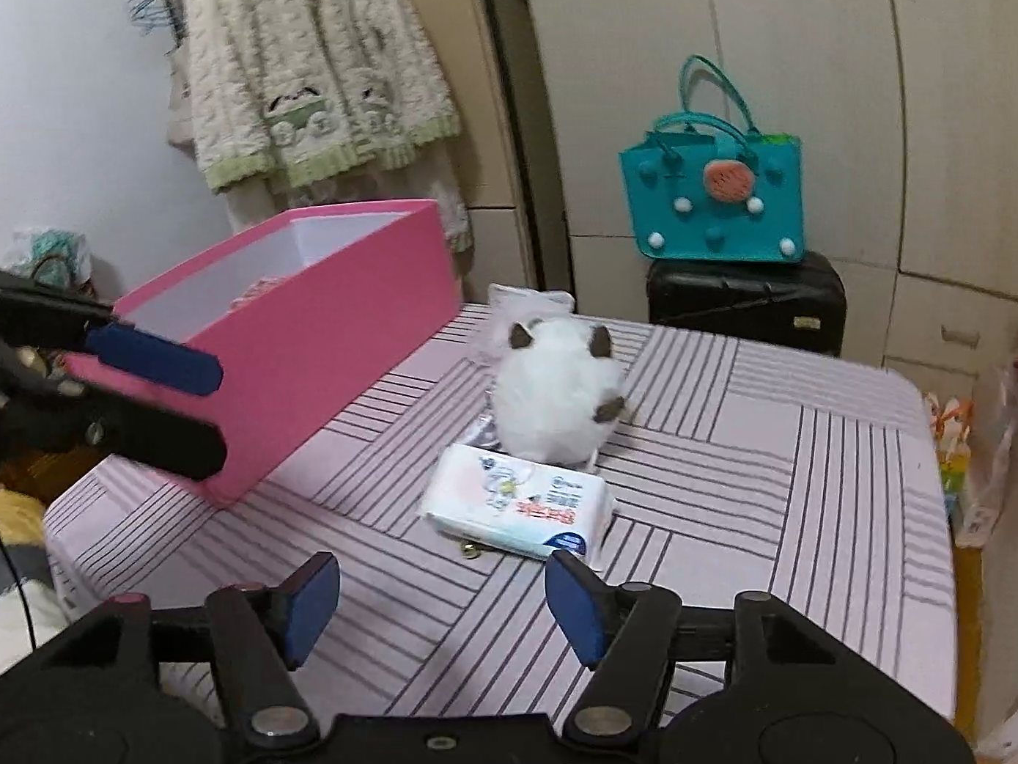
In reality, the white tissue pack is 1.7 inches wide.
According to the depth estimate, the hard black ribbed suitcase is 28.0 inches from the camera.
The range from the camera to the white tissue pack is 9.8 inches.
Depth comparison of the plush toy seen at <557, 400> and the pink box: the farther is the pink box.
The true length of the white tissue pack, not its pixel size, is 3.4 inches.
